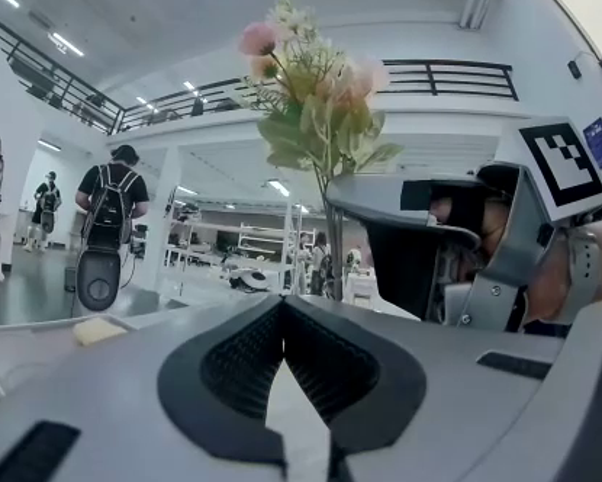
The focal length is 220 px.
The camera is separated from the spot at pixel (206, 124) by 259 cm.
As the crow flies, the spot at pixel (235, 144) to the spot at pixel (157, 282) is 224 cm.
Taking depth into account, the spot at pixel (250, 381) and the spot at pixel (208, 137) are 324 cm apart.
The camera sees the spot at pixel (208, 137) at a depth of 267 cm.
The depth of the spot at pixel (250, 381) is 9 cm.
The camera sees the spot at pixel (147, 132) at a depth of 291 cm.
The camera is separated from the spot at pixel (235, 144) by 272 cm.
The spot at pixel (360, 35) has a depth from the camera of 255 cm.
